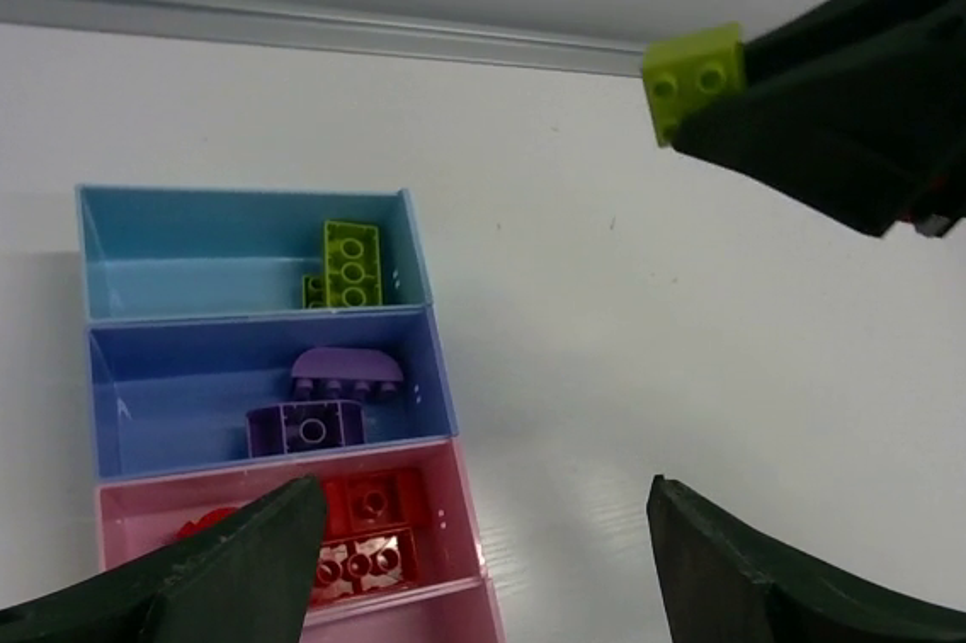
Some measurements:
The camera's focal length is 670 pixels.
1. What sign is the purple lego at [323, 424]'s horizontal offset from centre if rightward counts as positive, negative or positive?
negative
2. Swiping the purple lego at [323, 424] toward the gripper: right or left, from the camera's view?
right
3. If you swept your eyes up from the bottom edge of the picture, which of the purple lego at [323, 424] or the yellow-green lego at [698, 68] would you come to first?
the purple lego
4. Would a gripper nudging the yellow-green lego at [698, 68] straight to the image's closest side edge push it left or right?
right
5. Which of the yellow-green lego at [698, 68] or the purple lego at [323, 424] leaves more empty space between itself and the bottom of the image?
the yellow-green lego
